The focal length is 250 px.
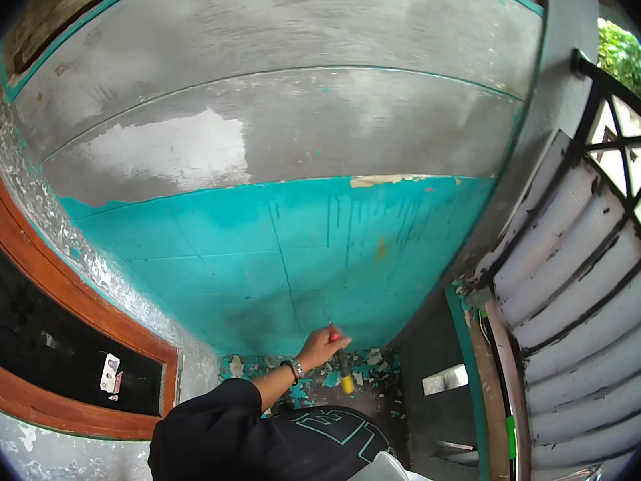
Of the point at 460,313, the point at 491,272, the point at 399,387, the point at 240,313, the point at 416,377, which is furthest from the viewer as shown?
the point at 399,387

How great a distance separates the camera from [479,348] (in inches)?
22.89

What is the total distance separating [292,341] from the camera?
3.864 feet

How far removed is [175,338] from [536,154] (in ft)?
4.69

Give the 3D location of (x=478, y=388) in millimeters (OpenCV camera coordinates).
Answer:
(474, 439, 524)

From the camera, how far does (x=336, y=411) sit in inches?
14.94

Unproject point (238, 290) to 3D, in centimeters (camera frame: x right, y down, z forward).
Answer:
(-25.9, 15.8, 74.0)

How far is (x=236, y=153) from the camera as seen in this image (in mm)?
375

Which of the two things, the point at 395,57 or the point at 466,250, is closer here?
the point at 395,57

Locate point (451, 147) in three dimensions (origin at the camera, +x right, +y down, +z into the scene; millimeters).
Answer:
(246, -173, 390)

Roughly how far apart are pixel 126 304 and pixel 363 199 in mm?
826

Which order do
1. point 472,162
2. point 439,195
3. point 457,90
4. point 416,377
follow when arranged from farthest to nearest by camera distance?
point 416,377 → point 439,195 → point 472,162 → point 457,90

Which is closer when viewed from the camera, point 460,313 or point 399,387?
point 460,313

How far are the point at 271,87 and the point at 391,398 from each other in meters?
1.58

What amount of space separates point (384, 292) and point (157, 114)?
0.79 metres

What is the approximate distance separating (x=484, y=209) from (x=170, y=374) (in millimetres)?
1319

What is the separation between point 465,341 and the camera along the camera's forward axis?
62.3 centimetres

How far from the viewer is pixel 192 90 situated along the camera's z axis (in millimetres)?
274

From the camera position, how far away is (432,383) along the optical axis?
99.7 cm

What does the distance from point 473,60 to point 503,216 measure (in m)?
0.43

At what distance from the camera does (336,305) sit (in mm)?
870

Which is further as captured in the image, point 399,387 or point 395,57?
point 399,387

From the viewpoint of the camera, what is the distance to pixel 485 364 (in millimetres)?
537
